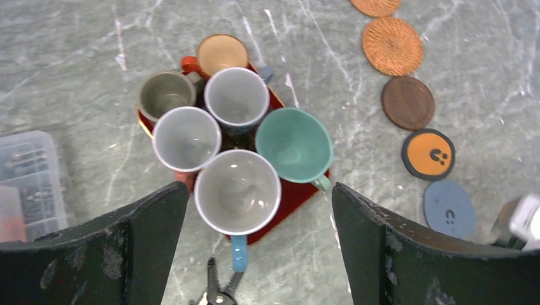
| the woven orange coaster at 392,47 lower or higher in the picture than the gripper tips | higher |
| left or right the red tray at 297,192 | right |
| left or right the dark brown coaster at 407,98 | right |
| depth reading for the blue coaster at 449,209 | 40.8 centimeters |
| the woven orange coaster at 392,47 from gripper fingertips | 41.1 centimeters |
